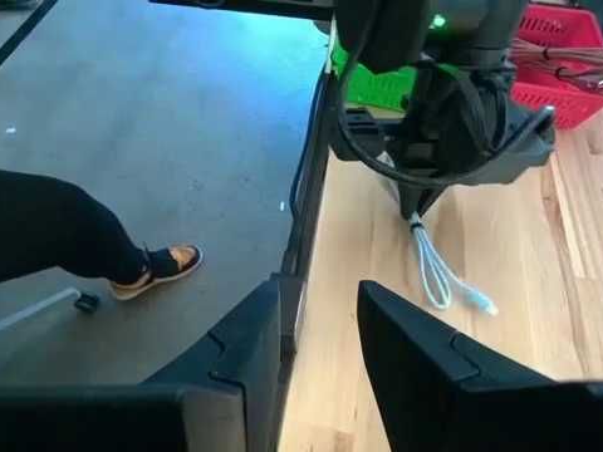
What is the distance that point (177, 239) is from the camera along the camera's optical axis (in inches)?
51.21

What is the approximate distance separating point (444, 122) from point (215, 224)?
1.114 meters

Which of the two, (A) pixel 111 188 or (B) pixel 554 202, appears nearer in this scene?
(B) pixel 554 202

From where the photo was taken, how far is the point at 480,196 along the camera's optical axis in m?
0.404

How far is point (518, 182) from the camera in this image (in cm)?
41.5

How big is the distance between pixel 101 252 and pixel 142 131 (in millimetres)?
855

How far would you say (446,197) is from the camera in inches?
15.79

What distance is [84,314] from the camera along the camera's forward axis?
3.763 ft

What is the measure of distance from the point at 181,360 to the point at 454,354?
0.143ft

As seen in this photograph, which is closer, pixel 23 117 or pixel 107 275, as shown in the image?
pixel 107 275

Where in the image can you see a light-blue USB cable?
(444, 273)

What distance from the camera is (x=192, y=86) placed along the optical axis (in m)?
1.694

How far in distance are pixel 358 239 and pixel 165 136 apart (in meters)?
1.348

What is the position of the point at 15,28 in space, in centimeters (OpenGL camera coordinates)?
(-136.7, 94.6, -187.2)

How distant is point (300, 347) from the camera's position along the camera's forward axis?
1.037 feet

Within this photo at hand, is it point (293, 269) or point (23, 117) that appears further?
point (23, 117)

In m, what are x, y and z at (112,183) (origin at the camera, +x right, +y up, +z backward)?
(-0.668, 0.148, -1.406)

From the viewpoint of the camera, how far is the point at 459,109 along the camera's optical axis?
283mm
